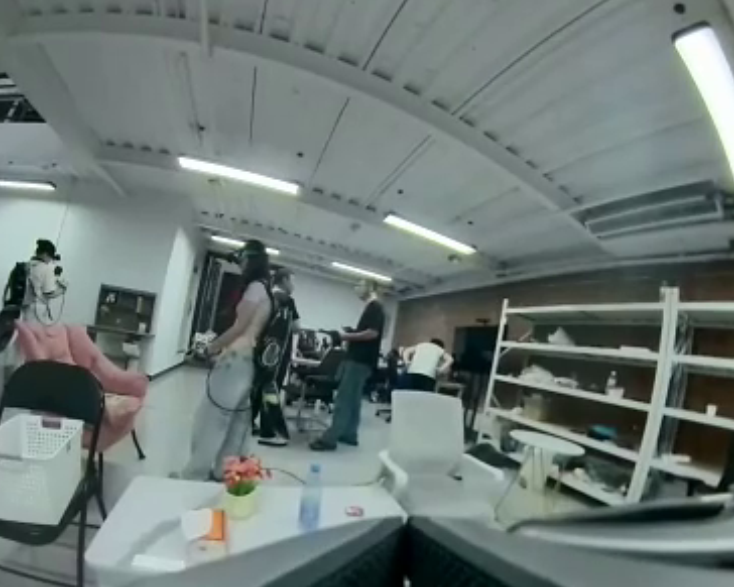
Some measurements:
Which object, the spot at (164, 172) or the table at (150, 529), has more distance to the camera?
the spot at (164, 172)

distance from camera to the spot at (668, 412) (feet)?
4.9 ft

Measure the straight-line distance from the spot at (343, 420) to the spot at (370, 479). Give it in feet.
2.4 ft

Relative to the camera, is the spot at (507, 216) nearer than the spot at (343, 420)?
no

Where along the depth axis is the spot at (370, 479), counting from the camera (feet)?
6.9 ft

